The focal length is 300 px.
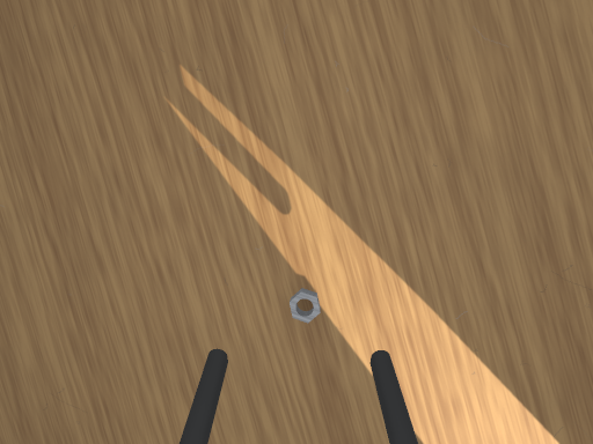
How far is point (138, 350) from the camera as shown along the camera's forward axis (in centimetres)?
19.3

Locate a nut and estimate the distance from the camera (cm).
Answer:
[305, 313], 17.7 cm

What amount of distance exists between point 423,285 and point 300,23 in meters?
0.165

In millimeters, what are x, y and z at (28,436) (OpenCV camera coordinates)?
(-179, 143, 203)

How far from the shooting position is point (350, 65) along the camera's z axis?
172 mm

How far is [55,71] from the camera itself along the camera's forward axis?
0.620ft

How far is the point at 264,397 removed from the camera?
0.187 meters

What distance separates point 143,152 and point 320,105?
4.35 inches

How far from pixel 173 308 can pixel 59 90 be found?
0.152 m

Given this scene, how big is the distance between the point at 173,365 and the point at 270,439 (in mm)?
75

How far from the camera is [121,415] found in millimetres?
196

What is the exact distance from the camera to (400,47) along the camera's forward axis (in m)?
0.170

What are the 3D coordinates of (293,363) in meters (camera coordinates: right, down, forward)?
(-0.002, 0.086, 0.184)

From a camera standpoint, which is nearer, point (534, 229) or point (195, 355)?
point (534, 229)

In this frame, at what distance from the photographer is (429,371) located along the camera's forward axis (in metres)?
0.177

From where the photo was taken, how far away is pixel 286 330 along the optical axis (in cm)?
18.3
